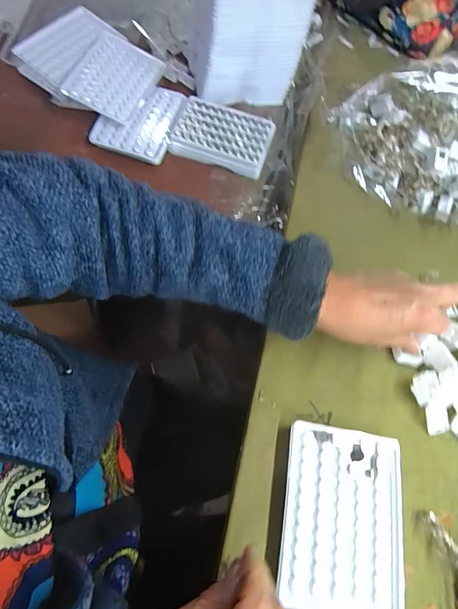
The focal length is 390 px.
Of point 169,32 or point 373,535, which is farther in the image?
point 169,32

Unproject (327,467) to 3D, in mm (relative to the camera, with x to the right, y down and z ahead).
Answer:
(82, 137, 324)

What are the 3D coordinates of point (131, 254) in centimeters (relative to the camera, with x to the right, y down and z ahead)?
(-8.4, -4.3, 33.3)

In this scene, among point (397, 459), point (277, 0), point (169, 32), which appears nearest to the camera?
point (397, 459)

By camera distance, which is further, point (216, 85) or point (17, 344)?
point (216, 85)

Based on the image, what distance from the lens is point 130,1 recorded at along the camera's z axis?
60.1 cm

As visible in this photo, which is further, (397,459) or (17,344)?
(397,459)

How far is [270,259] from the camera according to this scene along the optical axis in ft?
1.056

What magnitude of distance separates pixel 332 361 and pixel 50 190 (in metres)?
0.282

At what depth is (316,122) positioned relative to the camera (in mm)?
517

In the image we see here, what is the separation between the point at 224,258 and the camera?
1.057ft

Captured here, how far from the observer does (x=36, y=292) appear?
0.313 m

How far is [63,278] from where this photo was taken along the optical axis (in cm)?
31.0

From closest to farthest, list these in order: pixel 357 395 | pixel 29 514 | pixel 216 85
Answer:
1. pixel 29 514
2. pixel 357 395
3. pixel 216 85

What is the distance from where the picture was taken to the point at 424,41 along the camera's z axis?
1.943 feet

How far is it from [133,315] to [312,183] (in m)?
0.790

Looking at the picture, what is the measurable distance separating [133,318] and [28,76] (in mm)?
706

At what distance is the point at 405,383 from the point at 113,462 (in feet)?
1.018

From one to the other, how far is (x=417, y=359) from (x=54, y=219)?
1.135ft

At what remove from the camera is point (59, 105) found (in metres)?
0.515

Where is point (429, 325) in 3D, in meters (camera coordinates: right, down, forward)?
(0.167, 0.018, 0.325)

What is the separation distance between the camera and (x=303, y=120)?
0.546 meters

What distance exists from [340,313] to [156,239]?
0.167 metres
